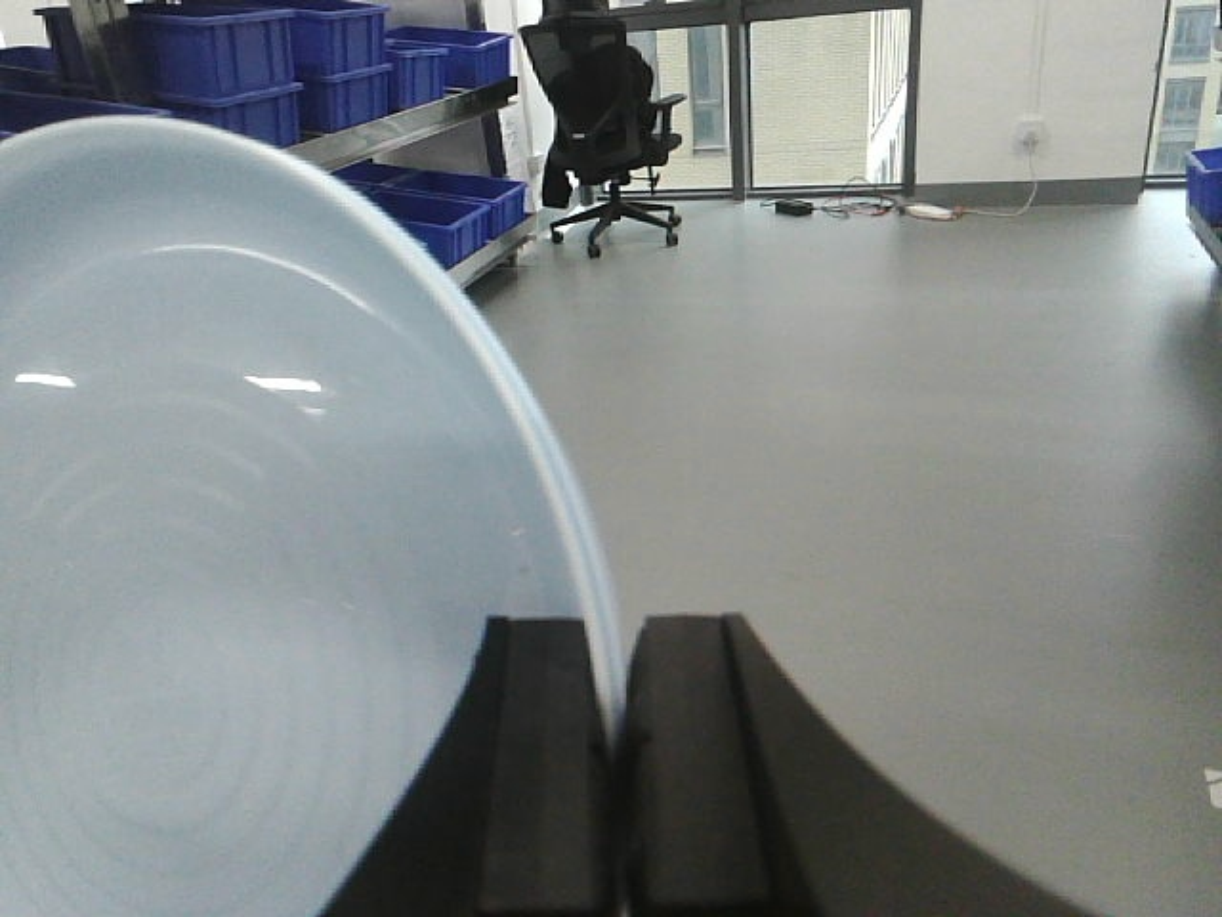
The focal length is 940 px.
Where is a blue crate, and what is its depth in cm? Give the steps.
Position in the image: (205, 52)
Edges: (136, 51), (289, 51)
Size in the image = 289 - 136 = 153 px
Physical size ~ 35.4 cm
Depth = focal length * physical size / size in the image = 940 * 35.4 / 153 = 217.5 cm
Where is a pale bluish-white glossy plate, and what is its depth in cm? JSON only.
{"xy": [281, 467], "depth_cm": 16.1}
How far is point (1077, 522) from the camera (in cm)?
187.8
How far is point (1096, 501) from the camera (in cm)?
194.3
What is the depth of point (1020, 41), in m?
3.994
